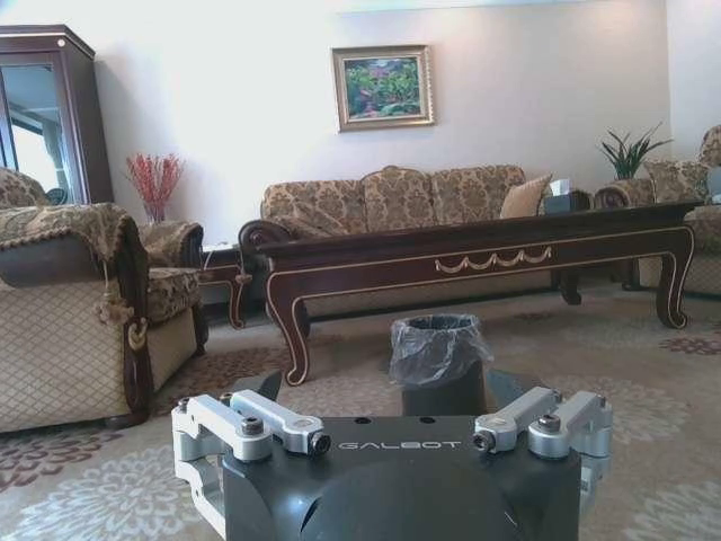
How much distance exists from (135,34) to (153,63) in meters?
0.247

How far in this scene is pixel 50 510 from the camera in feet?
3.042

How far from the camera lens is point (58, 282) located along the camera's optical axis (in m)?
1.189

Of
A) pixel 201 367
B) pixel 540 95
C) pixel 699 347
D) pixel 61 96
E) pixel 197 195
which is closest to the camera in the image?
pixel 699 347

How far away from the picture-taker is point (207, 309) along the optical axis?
3.320 meters

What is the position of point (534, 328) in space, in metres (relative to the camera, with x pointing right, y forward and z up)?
(0.784, 2.024, -0.234)

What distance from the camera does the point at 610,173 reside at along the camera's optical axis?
390.0cm

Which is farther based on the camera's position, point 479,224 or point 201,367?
point 201,367

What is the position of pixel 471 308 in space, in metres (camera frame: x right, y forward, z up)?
(0.641, 2.627, -0.183)

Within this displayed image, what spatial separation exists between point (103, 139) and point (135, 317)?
257.7 cm

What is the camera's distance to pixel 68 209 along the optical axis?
1158 millimetres

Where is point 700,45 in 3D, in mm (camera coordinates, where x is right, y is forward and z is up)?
(2783, 3641, 1914)

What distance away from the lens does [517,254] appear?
5.430 feet

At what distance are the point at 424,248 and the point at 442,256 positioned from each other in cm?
7.4

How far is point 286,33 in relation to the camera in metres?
3.487

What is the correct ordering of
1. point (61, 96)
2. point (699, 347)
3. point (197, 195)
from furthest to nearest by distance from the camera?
point (197, 195), point (61, 96), point (699, 347)

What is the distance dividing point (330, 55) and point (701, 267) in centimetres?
292.5

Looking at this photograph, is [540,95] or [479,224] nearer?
[479,224]

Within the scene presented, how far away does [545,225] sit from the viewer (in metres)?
1.647

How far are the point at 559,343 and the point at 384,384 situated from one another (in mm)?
758

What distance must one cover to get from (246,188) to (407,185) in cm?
127.5

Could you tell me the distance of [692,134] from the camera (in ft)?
12.427

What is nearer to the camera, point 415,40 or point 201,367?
point 201,367
